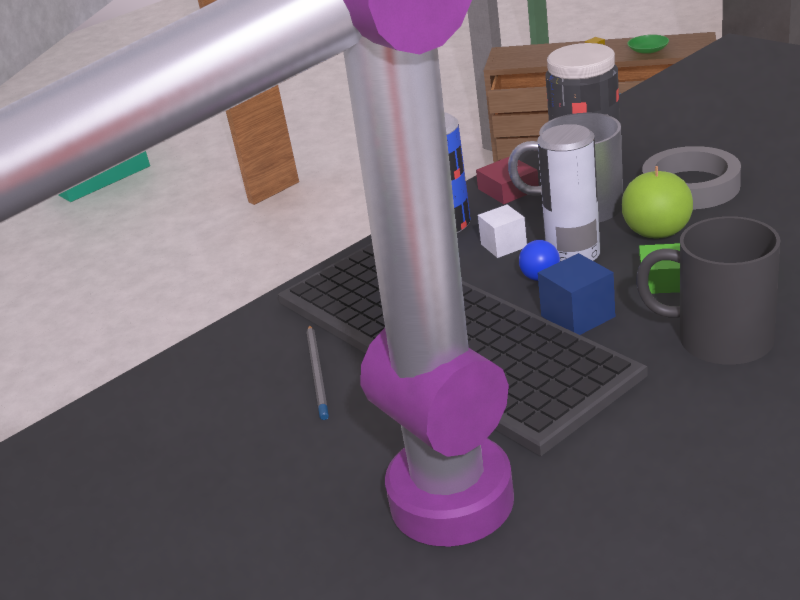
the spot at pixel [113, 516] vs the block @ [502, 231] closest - the spot at pixel [113, 516]
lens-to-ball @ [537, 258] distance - 99.7 cm
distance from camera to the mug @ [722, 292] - 83.6 cm
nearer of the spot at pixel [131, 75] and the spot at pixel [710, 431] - the spot at pixel [131, 75]
